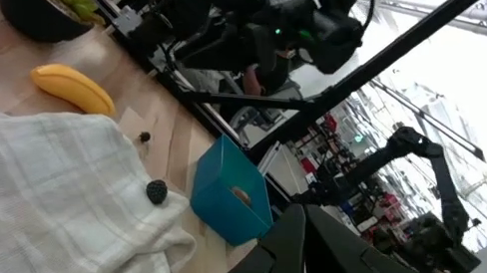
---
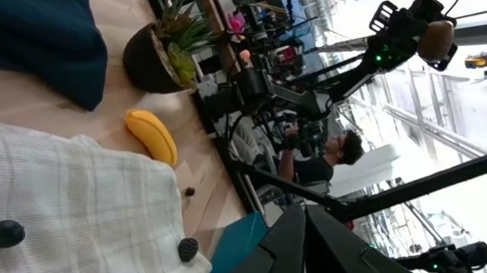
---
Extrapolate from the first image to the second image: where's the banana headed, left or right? right
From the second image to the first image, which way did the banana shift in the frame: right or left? left
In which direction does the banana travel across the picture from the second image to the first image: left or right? left
